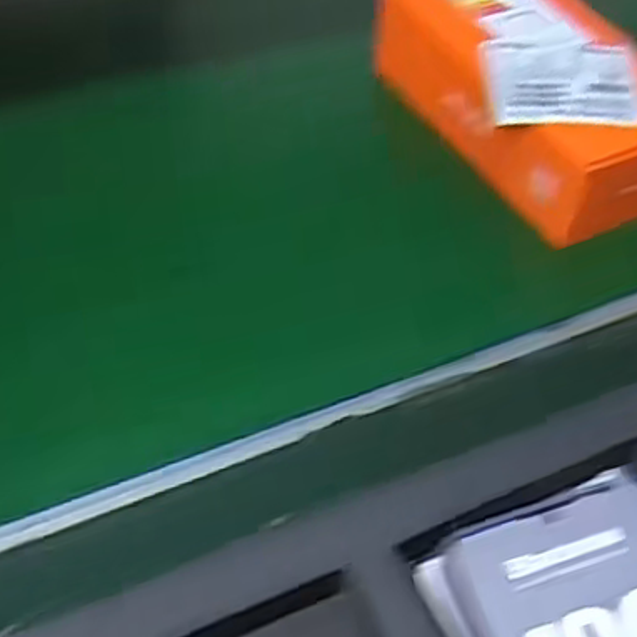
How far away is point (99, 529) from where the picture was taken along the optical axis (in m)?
0.439

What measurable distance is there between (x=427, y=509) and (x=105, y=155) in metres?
0.551

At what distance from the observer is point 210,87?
32.11 inches

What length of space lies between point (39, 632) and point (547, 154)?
0.357m

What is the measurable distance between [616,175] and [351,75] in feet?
0.891

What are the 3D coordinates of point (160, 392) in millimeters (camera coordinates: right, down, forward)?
(-119, 56, 806)

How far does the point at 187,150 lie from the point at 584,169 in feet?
1.235

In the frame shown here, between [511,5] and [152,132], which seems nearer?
[511,5]

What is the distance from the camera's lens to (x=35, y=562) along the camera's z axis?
430 mm

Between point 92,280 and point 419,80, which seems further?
point 92,280

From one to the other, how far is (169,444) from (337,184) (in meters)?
0.232

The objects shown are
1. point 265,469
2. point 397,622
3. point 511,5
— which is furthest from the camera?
point 511,5

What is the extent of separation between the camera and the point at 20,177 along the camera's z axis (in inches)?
32.36

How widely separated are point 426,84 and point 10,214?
361mm

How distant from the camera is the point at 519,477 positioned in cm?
34.9

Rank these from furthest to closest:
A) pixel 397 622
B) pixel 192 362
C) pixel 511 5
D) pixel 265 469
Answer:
1. pixel 192 362
2. pixel 511 5
3. pixel 265 469
4. pixel 397 622

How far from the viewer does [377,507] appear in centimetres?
34.5

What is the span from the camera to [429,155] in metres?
0.745

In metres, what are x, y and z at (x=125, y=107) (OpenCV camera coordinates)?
(-0.148, -0.163, 0.821)

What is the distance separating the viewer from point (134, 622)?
31.3 cm

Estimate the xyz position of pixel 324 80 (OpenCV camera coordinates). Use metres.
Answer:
(0.005, -0.177, 0.784)

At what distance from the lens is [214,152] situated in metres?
0.816

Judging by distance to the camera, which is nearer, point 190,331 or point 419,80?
point 419,80
